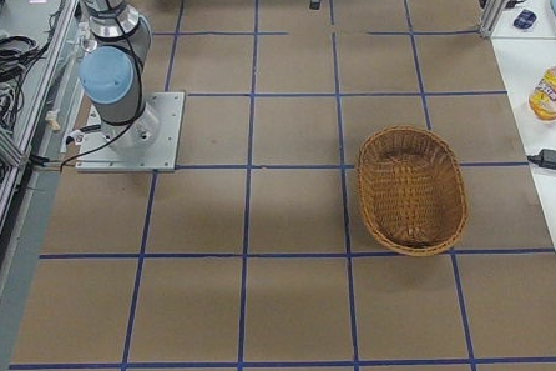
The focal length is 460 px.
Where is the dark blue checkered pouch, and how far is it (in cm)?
(525, 19), 152.1 cm
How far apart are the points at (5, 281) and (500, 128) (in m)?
1.932
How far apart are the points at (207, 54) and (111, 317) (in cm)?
79.6
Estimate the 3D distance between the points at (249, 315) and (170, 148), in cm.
48.8
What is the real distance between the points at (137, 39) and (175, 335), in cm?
69.4
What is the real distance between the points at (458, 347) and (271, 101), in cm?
78.1
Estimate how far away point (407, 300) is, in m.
1.007
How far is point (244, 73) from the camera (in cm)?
134.3
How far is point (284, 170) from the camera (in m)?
1.177
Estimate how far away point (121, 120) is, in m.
1.107
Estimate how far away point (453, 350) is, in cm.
95.5
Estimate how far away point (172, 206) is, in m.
1.128
